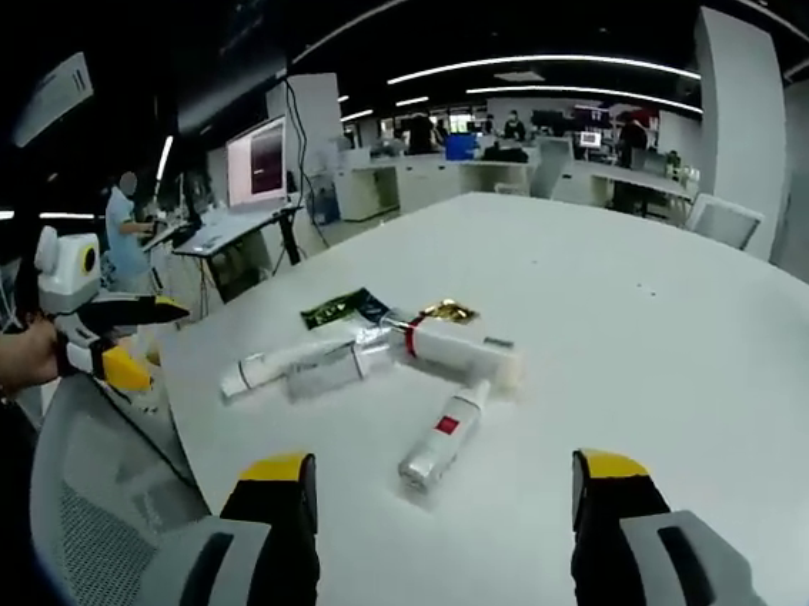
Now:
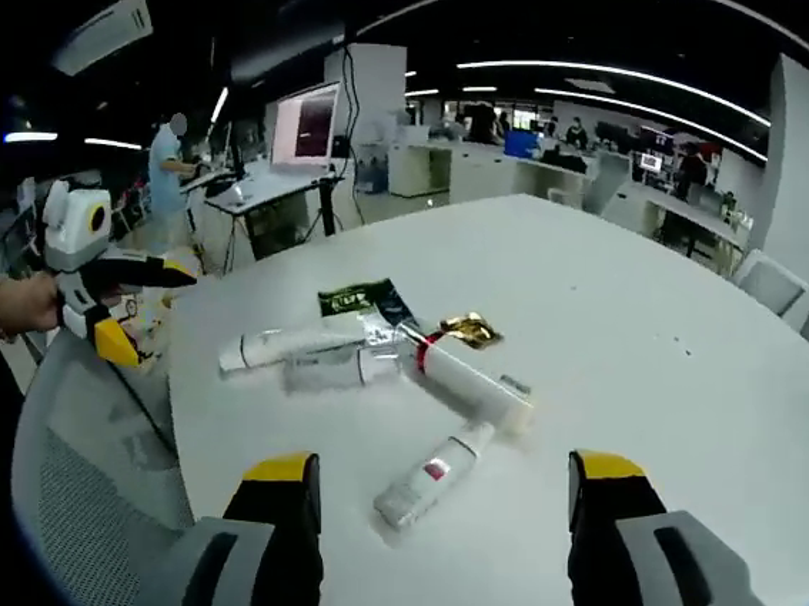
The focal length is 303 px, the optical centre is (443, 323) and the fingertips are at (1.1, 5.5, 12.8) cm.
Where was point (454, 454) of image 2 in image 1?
[460, 410]
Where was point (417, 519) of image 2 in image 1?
[441, 475]
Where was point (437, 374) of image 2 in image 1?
[426, 352]
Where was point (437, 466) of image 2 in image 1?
[449, 420]
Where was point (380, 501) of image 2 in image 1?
[404, 466]
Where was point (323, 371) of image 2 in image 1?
[322, 373]
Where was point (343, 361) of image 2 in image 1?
[340, 359]
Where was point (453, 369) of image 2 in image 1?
[440, 343]
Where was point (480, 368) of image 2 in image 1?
[464, 337]
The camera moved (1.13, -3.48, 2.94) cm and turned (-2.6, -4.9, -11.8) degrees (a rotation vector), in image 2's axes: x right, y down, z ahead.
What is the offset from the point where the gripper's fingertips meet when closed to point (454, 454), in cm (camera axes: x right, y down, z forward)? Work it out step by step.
Match in image 1: (460, 410)
Lens distortion: too large to triangulate
Estimated depth: about 21.4 cm
Right of the camera: about 0.8 cm
Down from the camera: about 9.9 cm
Offset = (right, down, depth) - fingertips = (0.8, 9.9, 21.4) - (1.1, 5.5, 12.8) = (-0.3, 4.4, 8.6) cm
Between the fingers? no
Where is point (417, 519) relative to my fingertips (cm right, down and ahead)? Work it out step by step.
Match in image 1: (441, 475)
Lens distortion: too large to triangulate
Estimated depth: about 19.6 cm
Right of the camera: about -2.0 cm
Down from the camera: about 15.1 cm
Offset = (right, down, depth) - fingertips = (-2.0, 15.1, 19.6) - (1.1, 5.5, 12.8) = (-3.1, 9.6, 6.8) cm
Between the fingers? no
